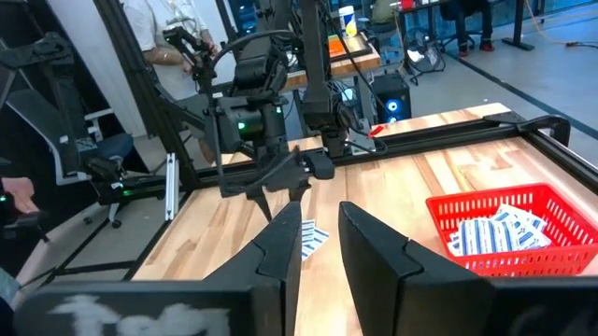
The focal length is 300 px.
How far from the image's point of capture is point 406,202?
51.6 centimetres

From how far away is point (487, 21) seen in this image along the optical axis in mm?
4040

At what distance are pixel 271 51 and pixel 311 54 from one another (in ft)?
0.43

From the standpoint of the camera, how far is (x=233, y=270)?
0.200ft

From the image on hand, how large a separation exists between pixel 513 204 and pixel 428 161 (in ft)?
0.71

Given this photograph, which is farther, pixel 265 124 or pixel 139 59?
pixel 139 59

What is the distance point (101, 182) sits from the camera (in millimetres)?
782

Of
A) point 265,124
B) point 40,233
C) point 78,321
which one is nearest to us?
point 78,321

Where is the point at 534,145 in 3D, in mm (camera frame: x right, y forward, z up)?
(443, 559, 38)

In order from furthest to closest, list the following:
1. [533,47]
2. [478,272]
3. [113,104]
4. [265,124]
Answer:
[533,47] → [113,104] → [265,124] → [478,272]

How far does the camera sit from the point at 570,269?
12.72 inches

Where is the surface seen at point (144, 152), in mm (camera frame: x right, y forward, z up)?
(-1671, 3348, 144)

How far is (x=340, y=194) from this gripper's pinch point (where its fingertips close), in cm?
48.3

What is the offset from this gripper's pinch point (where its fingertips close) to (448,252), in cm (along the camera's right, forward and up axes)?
(16.2, 23.4, -8.0)

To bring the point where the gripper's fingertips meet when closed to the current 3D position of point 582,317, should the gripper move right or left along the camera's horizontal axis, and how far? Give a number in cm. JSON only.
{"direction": "right", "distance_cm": 2.4}

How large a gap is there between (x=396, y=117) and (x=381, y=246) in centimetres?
242.8

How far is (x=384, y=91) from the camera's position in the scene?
2273mm

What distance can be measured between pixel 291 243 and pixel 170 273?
1.664 feet

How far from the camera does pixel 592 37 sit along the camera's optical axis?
11.026 feet

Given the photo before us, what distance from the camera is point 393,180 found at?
0.58 metres

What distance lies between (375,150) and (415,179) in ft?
0.39

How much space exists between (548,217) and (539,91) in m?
3.04

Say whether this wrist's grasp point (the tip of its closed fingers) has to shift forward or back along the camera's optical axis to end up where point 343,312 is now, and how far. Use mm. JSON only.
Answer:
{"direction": "forward", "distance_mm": 259}

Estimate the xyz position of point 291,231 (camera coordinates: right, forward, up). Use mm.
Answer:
(-1, 80, -17)

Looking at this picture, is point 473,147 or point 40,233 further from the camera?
point 40,233

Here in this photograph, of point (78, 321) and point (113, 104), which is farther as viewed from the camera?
point (113, 104)

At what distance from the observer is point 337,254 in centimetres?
45.3
